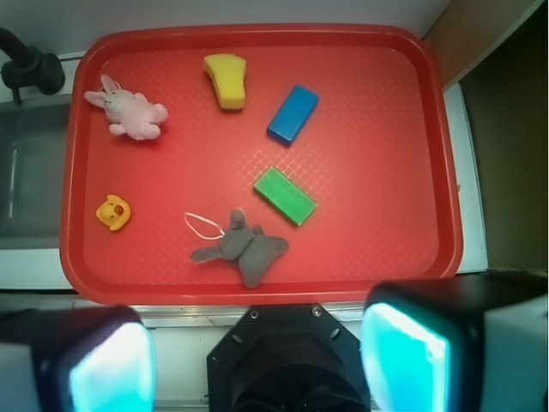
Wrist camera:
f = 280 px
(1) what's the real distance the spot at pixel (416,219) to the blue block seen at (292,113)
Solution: ~17.0 cm
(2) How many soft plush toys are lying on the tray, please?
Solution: Two
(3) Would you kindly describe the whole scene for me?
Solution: A red tray holds a pink plush bunny, a grey plush toy with a white loop, a small yellow duck, a yellow object, a blue block and a green block. The tray sits over a light surface with a grey sink and a dark tap on the left. Dark gripper parts with bright cyan glowing areas are at the bottom of the view.
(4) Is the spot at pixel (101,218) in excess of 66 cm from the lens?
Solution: no
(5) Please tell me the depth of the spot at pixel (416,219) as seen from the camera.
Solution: ~29.2 cm
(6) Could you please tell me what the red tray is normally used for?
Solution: Carrying or serving items
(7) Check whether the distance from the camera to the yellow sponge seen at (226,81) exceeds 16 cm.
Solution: yes
